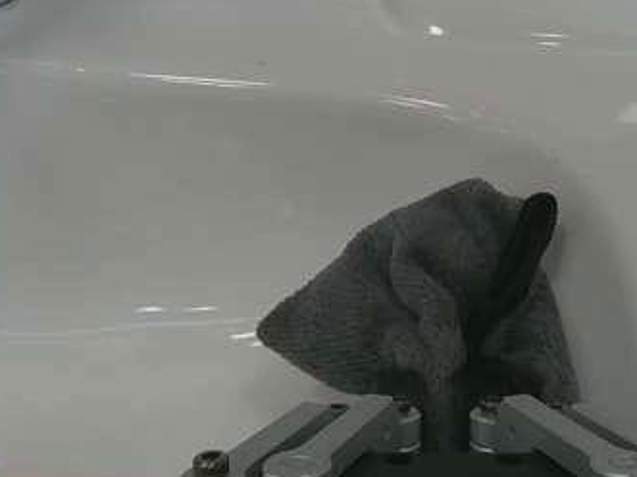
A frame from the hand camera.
> Not the pixel distance, the real one: how far is the point at (449,37) from the point at (102,433)? (Unit: cm)
21.0
> Not the pixel distance, the real one: how far is the point at (79,247) from the point at (56,85)? (Unit: cm)
6.9
> Not the pixel distance, the real one: how far is the point at (52,283) from the point at (137,474)? (Unit: cm)
9.1
